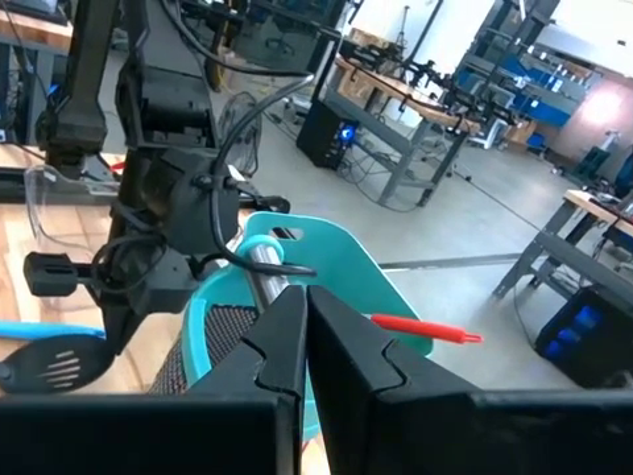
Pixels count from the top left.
Of the spot at pixel (351, 44) and the spot at pixel (147, 127), the one nearer the lens is the spot at pixel (147, 127).
Of the spot at pixel (137, 360) and the spot at pixel (462, 242), the one nearer the lens is the spot at pixel (137, 360).
Of the spot at pixel (342, 450) and the spot at pixel (367, 112), the one nearer the lens is the spot at pixel (342, 450).
Relative to the camera, the spot at pixel (265, 189) sits at a depth of 3.00 m.
